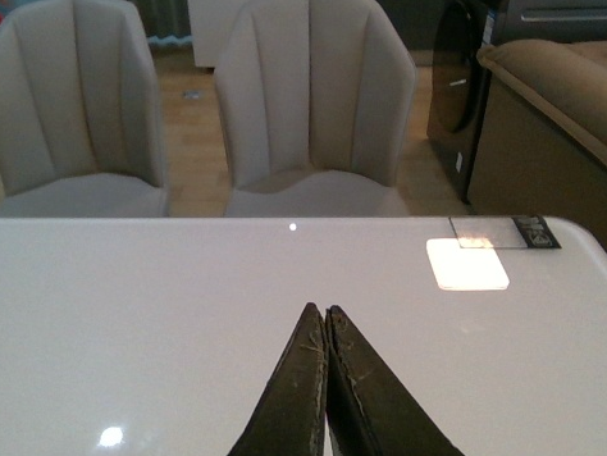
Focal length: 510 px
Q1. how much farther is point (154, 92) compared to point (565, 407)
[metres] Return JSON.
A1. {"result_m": 0.74}

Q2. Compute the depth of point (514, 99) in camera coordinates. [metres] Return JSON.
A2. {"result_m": 1.62}

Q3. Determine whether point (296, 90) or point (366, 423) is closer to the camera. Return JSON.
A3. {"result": "point (366, 423)"}

